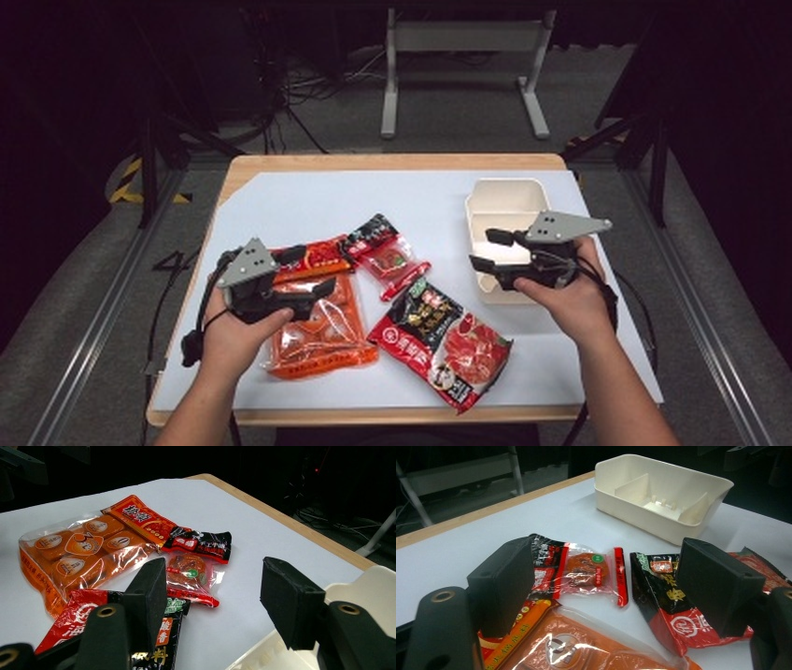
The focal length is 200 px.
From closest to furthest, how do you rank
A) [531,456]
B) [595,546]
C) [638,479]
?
[595,546] → [638,479] → [531,456]

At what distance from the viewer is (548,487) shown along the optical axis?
0.566 meters

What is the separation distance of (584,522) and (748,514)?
0.385 m

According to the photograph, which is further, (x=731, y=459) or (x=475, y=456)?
(x=475, y=456)

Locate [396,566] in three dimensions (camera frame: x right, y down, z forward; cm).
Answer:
(-28.9, 1.2, 29.5)

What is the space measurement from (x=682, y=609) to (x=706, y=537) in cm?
22.6

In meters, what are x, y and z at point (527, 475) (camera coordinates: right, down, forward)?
(-0.772, -0.962, 2.338)

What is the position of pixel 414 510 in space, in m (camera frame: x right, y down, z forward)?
(-1.440, -0.389, 1.611)

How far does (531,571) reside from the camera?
10.1 centimetres

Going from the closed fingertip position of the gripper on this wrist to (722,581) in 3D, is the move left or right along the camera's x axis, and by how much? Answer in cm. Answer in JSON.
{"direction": "right", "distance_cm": 4.5}

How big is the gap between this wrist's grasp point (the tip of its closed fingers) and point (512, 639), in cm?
16.3

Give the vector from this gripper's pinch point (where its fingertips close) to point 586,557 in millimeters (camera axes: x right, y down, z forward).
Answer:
(-15, 3, 193)

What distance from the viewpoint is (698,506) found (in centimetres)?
38.6

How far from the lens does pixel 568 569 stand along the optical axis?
0.284 metres

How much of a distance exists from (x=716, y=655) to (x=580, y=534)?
10.63 inches

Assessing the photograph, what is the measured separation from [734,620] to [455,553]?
14.65 inches

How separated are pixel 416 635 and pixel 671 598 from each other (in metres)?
0.234

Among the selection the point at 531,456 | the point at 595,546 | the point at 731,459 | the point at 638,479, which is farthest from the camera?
the point at 531,456

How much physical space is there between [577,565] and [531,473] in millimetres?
2448

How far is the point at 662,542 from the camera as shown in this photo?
14.69 inches

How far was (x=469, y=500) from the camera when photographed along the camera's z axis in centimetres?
182.0

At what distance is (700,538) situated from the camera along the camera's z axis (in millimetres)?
389

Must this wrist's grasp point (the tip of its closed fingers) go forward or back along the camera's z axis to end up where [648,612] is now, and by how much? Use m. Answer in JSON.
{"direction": "forward", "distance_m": 0.135}

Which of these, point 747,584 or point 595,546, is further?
point 595,546

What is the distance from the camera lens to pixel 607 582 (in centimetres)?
27.6

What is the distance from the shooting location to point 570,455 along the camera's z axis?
146.8 centimetres

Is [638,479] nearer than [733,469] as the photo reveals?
No
